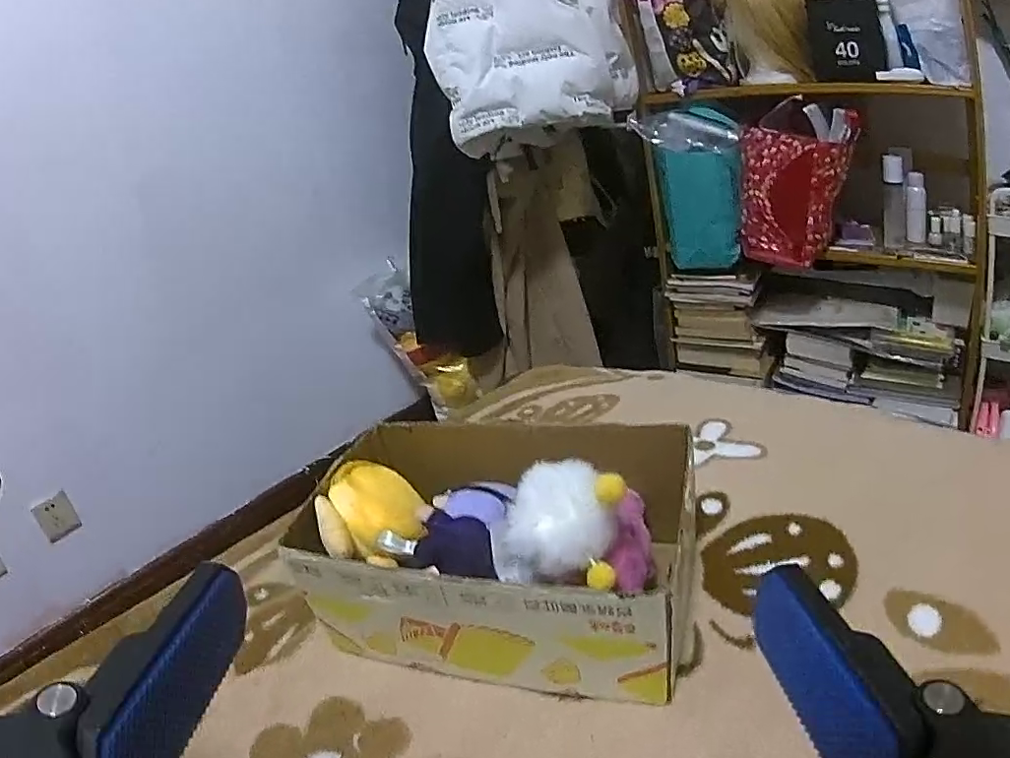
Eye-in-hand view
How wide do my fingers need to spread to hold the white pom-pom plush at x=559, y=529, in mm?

It measures about 57 mm.

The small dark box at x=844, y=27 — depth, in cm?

81.4 cm.

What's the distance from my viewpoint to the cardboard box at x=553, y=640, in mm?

Its depth is about 315 mm.

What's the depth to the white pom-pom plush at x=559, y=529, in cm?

The camera is 30.0 cm from the white pom-pom plush at x=559, y=529.

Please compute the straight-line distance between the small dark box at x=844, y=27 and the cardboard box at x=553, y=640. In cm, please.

Approximately 110.6 cm.

